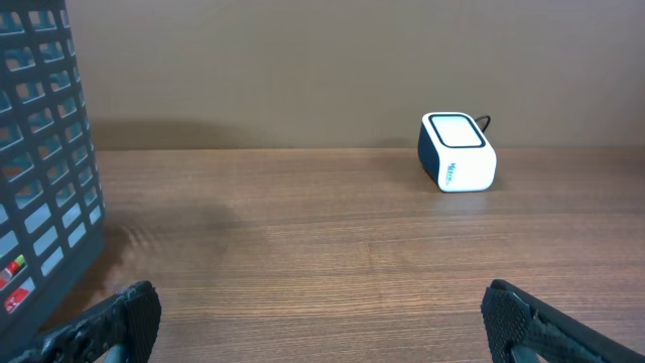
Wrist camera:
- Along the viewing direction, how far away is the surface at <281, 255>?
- About 36.7 centimetres.
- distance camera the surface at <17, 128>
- 24.0 centimetres or so.
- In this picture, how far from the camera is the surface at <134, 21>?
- That's 51.0 centimetres.
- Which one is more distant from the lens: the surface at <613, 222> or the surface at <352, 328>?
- The surface at <613, 222>, I'd say.
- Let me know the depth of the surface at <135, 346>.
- Roughly 8.3 centimetres.
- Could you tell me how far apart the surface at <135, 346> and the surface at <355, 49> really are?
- approx 54.7 centimetres
